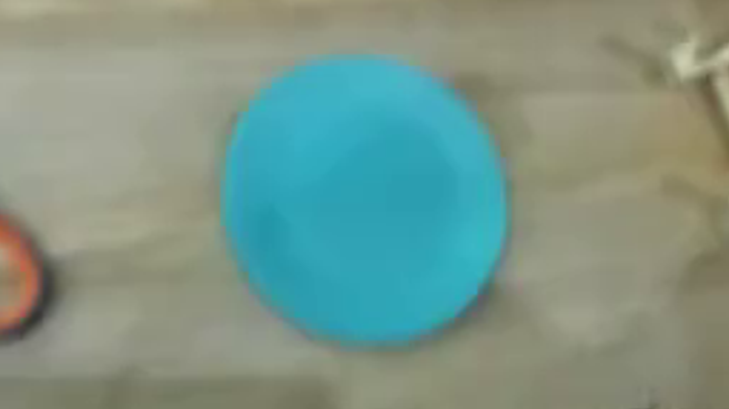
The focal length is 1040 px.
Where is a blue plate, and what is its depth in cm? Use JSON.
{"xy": [364, 190], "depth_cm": 41.4}
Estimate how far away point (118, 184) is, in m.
0.392
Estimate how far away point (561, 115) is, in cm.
44.7
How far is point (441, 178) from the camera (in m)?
0.423
